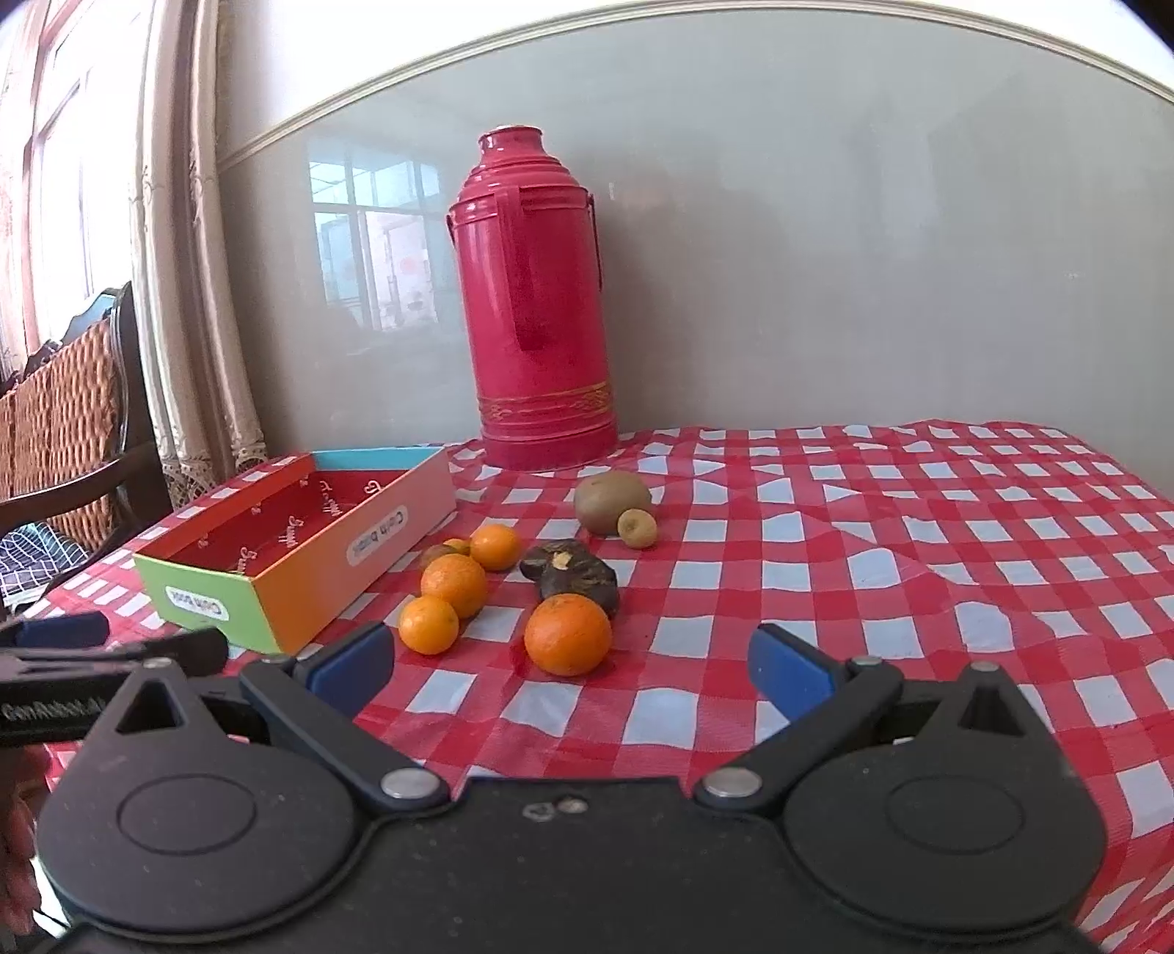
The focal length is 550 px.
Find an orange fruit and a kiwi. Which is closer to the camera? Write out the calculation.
Orange fruit: at (569, 630), depth ≈ 25.1 cm
Kiwi: at (601, 494), depth ≈ 39.4 cm
Depths: 25.1 < 39.4
Closer to the camera: orange fruit
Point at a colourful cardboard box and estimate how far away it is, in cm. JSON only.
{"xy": [258, 581], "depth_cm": 26.8}
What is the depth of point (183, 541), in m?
0.365
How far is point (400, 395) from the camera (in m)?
0.754
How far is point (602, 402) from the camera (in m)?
0.572
